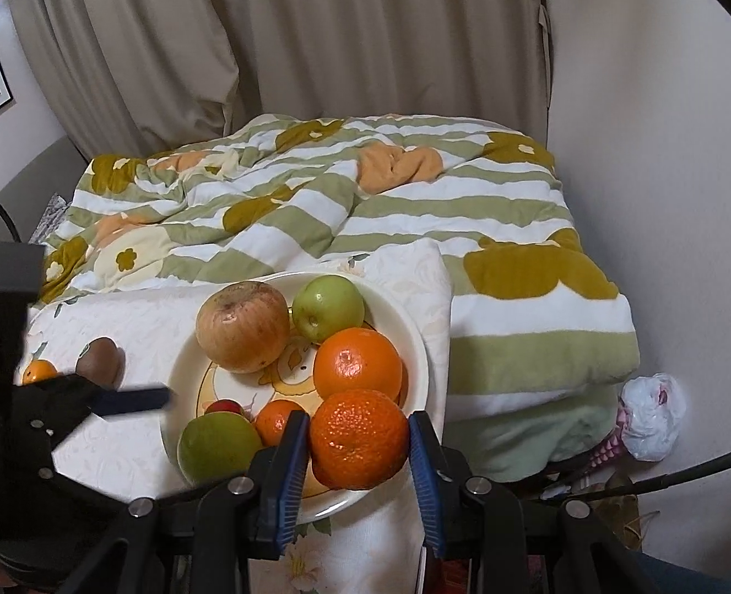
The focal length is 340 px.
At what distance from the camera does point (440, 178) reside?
0.750 m

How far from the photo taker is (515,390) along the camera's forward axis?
37.7cm

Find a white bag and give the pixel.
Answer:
[650, 415]

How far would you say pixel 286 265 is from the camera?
0.602 metres

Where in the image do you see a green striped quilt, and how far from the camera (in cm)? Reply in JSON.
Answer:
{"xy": [355, 209], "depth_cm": 73.4}

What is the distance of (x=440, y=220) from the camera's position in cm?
65.5

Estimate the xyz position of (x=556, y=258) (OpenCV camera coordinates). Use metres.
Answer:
(0.262, -0.060, 0.411)

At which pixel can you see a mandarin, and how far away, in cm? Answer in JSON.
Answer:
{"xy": [358, 437], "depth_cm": 10.2}

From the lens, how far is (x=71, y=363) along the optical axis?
0.304 meters

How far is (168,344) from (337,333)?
198 millimetres

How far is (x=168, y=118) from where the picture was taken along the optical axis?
1110mm

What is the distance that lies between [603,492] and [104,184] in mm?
1612

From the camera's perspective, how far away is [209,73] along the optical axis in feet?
3.168

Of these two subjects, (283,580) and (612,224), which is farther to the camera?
(612,224)

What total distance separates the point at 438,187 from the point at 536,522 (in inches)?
29.56

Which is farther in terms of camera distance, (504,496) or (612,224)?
(612,224)

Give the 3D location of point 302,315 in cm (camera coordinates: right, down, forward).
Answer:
(-4.6, 1.3, 24.2)

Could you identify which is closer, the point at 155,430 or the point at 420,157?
the point at 155,430

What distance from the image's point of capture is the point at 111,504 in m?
0.083

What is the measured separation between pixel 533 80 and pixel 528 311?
99.7 centimetres
